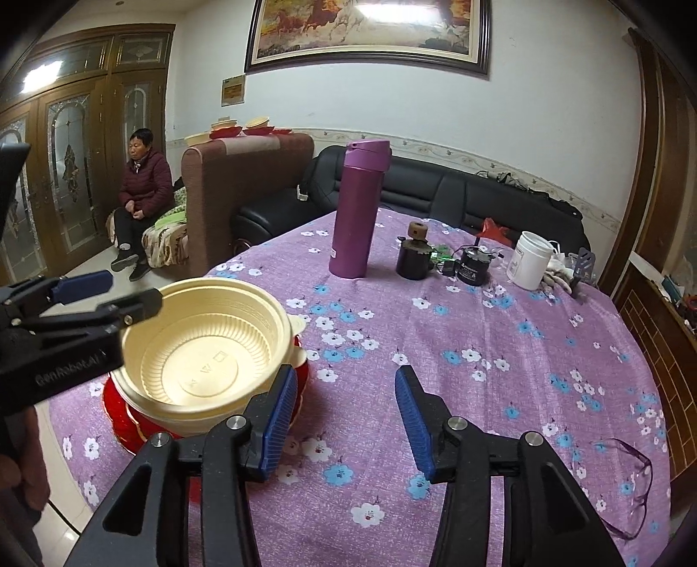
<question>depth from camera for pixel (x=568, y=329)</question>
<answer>Depth: 38.4 centimetres.</answer>
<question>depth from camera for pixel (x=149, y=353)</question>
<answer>Depth: 18.5 centimetres.</answer>
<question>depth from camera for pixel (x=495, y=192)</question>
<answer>Depth: 127.3 centimetres.</answer>
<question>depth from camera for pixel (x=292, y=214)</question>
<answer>Depth: 143.5 centimetres.</answer>
